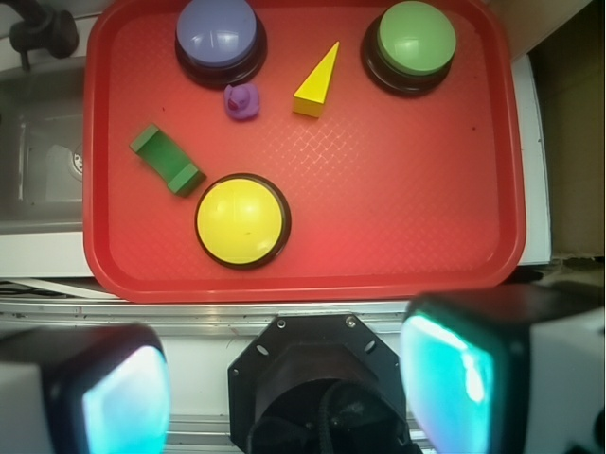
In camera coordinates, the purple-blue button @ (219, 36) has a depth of 0.257 m.
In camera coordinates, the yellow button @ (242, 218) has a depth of 0.255 m.
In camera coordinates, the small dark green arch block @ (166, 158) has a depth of 0.276 m.
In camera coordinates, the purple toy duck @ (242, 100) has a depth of 0.266 m.
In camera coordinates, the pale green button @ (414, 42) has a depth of 0.258 m.
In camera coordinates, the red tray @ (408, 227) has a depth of 0.287 m.
